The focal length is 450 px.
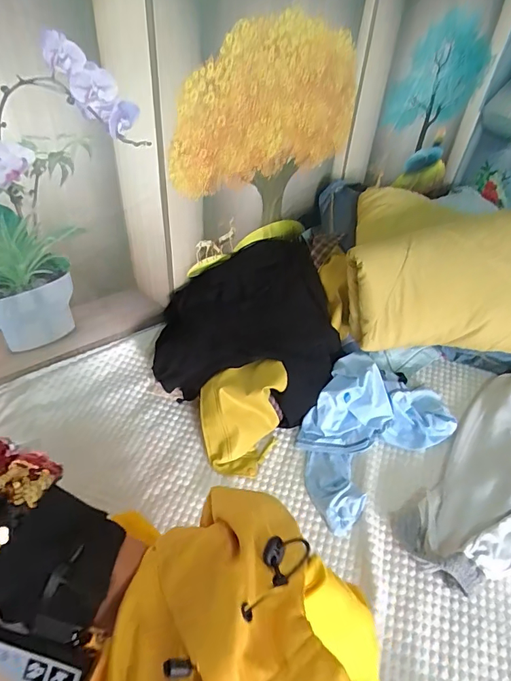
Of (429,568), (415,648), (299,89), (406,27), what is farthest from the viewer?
(406,27)

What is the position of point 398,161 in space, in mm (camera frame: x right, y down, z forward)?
(419, -524, 1313)

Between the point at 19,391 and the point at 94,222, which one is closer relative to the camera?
the point at 94,222

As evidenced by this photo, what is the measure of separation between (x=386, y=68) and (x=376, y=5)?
0.158 meters

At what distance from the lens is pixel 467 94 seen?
131.6 centimetres

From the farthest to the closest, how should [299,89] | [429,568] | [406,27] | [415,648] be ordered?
[406,27] > [299,89] > [429,568] > [415,648]

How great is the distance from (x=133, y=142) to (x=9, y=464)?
73.6cm

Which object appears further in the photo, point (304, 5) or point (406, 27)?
point (406, 27)

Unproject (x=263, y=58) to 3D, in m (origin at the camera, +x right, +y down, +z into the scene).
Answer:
(0.015, -0.557, 0.885)

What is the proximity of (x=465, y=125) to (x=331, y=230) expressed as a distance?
652 millimetres

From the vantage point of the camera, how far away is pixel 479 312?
3.246 feet

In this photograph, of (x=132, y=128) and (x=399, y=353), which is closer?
(x=132, y=128)

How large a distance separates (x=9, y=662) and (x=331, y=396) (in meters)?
0.824

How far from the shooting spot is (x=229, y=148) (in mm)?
972

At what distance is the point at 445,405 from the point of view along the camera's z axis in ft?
3.591

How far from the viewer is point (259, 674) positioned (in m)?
0.220

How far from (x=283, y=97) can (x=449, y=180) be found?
0.851 m

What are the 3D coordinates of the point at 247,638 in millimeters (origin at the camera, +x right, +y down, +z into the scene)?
(-4, 151, 226)

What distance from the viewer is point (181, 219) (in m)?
1.033

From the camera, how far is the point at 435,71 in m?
1.182

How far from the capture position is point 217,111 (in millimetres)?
903

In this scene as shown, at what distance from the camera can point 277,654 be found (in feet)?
0.762

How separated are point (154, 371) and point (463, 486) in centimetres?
72.8
